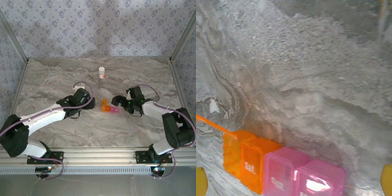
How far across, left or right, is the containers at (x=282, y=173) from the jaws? 0.8 centimeters to the left
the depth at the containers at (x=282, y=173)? 12.5 centimeters
